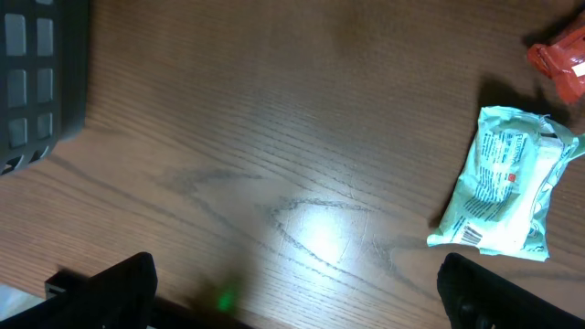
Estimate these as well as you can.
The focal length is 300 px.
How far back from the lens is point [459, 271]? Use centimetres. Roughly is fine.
8 cm.
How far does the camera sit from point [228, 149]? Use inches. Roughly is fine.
That's 11 in.
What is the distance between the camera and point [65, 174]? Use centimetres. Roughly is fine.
It's roughly 33 cm from the lens.
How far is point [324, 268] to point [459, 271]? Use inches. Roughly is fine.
Approximately 9 in.
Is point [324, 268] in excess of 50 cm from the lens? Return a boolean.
False
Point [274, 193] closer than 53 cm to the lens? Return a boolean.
True
